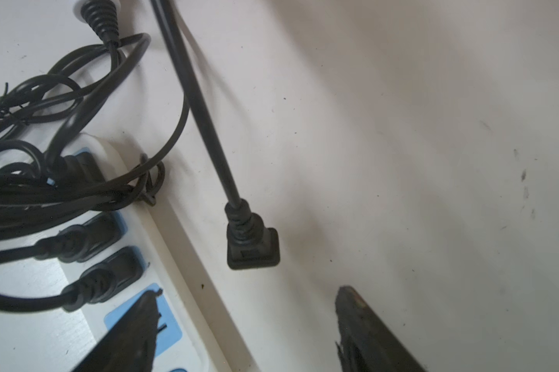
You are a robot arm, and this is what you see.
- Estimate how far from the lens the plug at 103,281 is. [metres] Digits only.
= 0.142
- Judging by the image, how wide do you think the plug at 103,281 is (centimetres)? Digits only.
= 1.9
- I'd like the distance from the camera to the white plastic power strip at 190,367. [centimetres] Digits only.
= 14.9
